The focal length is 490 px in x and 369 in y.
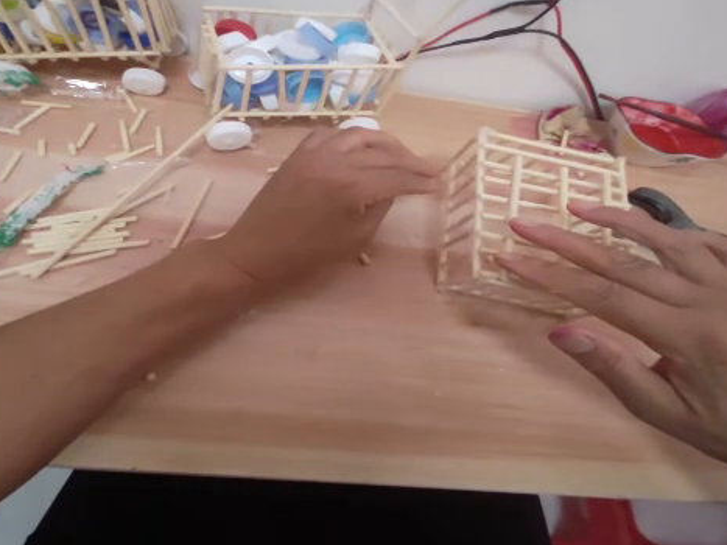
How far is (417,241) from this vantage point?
13.82 inches

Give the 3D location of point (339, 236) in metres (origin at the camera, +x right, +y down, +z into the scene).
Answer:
(-0.013, -0.026, 0.258)

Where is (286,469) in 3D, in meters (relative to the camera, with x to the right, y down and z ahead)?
(-0.038, 0.117, 0.264)

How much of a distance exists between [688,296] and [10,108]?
42.8 centimetres

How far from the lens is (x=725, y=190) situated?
0.484 m

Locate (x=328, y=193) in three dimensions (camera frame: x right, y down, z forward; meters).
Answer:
(-0.018, -0.052, 0.240)

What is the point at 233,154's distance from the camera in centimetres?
34.7

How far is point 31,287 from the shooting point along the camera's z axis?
26.9 cm

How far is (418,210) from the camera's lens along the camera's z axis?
36.8 centimetres

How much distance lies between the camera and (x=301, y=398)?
28.3cm

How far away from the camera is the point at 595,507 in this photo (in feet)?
3.079

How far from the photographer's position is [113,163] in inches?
12.46

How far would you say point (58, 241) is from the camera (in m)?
0.279
